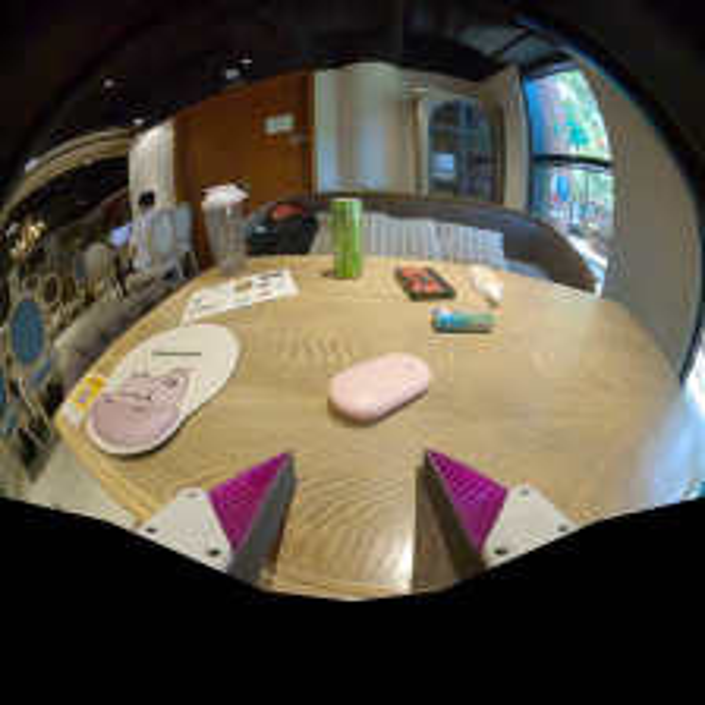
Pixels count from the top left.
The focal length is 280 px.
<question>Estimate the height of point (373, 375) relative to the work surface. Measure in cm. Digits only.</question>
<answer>2.0</answer>
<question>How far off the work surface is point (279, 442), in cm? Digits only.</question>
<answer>0.0</answer>
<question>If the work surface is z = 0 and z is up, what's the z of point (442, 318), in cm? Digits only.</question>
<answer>1.8</answer>
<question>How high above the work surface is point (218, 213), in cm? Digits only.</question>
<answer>15.1</answer>
